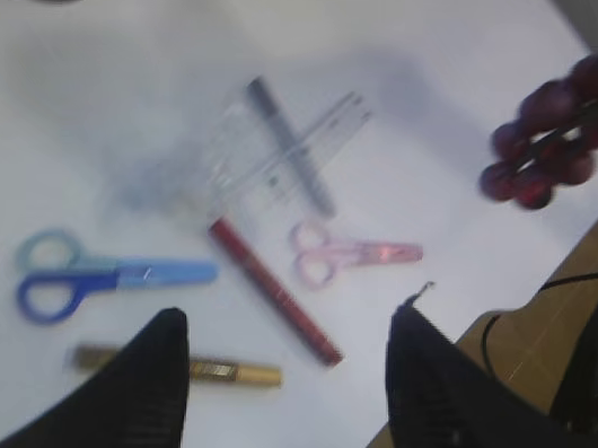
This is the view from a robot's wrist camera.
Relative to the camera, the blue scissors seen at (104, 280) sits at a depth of 34.1 cm.
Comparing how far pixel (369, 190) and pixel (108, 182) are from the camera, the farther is pixel (369, 190).
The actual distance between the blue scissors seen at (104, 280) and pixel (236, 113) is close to 17.7 cm.
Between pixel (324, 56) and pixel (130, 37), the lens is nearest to pixel (130, 37).
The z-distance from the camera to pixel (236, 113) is 44.6 cm.
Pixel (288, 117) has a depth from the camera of 47.2 cm.
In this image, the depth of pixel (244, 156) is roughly 43.4 cm.
